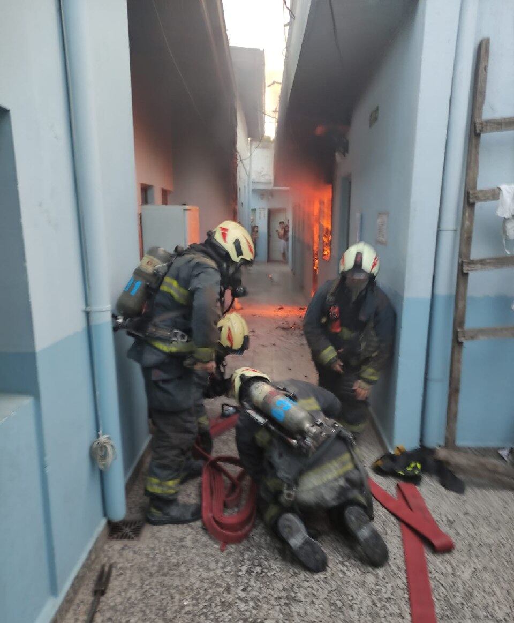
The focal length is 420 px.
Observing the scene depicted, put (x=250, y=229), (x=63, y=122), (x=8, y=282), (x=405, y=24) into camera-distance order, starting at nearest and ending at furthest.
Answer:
(x=8, y=282) → (x=63, y=122) → (x=405, y=24) → (x=250, y=229)

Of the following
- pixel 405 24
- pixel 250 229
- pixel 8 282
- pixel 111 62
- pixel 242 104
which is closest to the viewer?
pixel 8 282

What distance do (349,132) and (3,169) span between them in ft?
17.2

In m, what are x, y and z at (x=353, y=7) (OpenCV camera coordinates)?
(0.75, -2.38, 3.32)

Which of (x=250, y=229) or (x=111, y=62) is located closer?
(x=111, y=62)

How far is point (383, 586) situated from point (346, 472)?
0.59 m

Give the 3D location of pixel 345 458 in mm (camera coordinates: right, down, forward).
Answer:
(513, 854, 2471)

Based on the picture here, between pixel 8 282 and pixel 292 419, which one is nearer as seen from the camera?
pixel 8 282

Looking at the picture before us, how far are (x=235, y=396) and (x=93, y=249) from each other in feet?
4.04

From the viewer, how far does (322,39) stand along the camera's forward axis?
13.0 ft

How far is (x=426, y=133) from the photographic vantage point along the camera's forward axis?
9.77ft

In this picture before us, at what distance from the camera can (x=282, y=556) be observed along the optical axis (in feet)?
8.04

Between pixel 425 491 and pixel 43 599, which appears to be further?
pixel 425 491

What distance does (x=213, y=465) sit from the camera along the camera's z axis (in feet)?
10.2

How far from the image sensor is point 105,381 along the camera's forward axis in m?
2.42

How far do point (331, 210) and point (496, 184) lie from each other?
478cm

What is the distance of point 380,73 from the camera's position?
13.4 ft

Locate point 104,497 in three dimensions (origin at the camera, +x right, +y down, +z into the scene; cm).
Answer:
(-92, 112, 255)

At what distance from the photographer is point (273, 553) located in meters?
2.47

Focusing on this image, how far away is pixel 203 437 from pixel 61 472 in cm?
165

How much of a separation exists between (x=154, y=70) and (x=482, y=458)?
6106 mm

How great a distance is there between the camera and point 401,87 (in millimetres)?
3383

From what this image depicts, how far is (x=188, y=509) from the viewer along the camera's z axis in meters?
2.79
